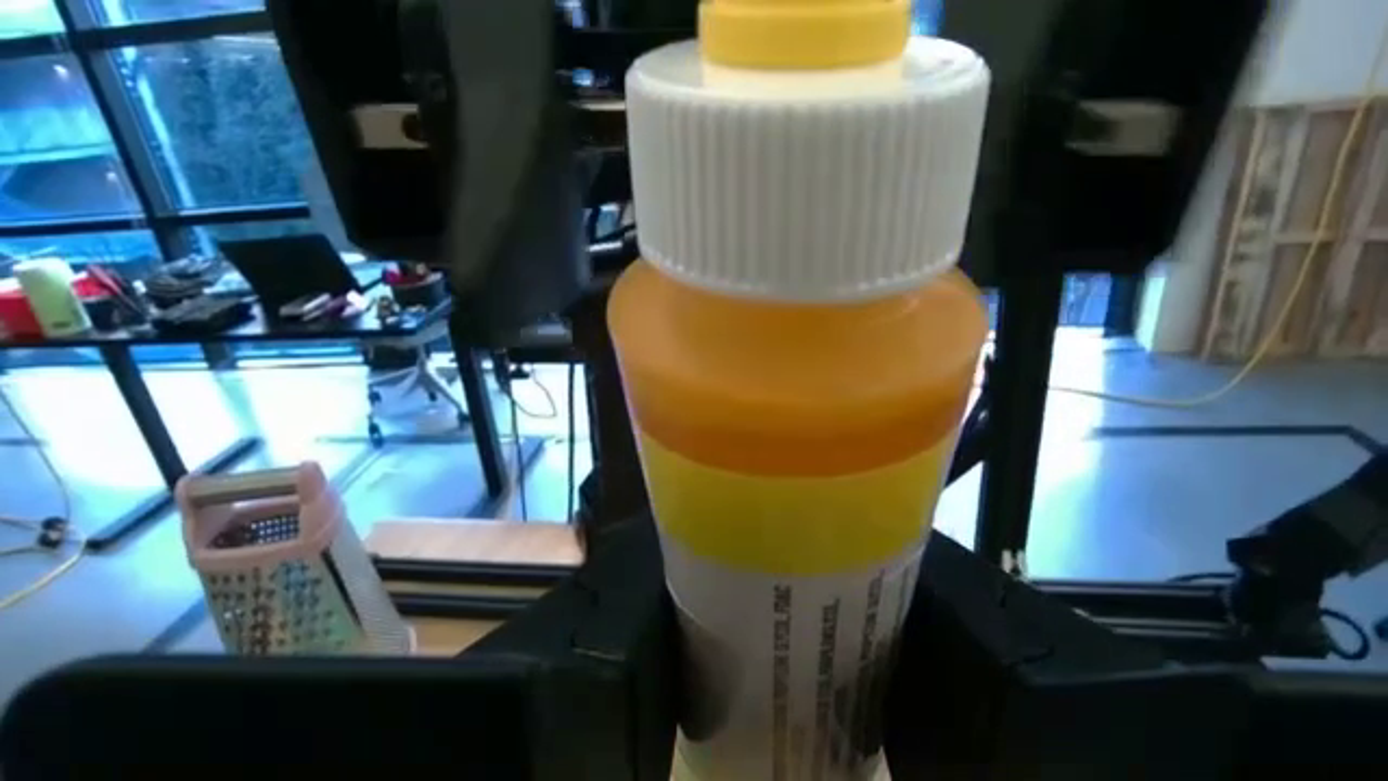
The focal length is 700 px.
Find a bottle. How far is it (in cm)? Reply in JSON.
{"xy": [797, 315], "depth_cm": 5.2}
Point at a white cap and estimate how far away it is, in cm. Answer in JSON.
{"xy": [803, 165], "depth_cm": 4.5}
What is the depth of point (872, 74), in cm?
4.6
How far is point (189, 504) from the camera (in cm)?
58.8
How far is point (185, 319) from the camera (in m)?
2.220
